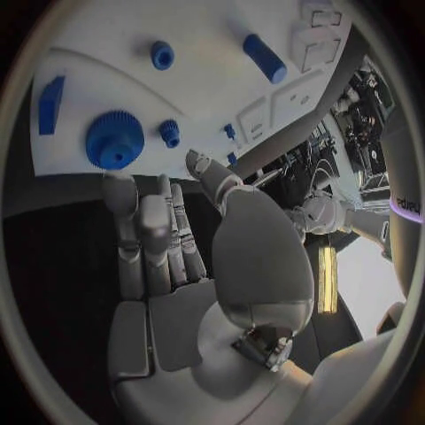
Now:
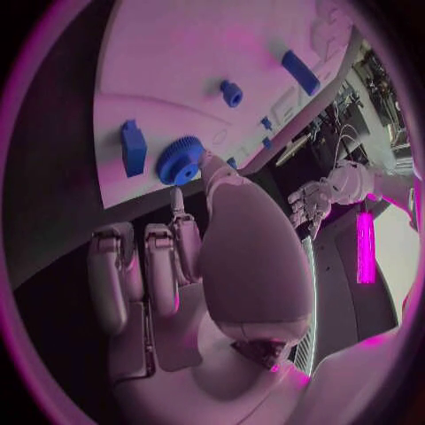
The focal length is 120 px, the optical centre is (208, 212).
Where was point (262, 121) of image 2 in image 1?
[225, 128]
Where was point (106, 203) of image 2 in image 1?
[37, 169]
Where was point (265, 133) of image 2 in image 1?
[229, 145]
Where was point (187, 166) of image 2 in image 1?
[115, 146]
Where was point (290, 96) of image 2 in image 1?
[260, 108]
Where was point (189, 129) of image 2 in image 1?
[125, 102]
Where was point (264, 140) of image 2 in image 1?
[229, 155]
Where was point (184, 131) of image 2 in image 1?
[119, 103]
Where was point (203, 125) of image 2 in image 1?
[143, 103]
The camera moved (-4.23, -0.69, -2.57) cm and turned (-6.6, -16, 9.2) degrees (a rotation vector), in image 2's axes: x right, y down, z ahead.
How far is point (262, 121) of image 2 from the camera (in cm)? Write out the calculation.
Same point in image 1: (225, 128)
Lens distortion: too large to triangulate
Depth: about 17.7 cm
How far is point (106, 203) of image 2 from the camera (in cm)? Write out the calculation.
Same point in image 1: (37, 169)
Lens distortion: too large to triangulate
Depth: about 10.6 cm
